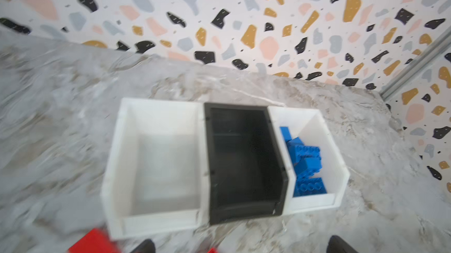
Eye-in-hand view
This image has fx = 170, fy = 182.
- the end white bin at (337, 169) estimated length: 184 mm
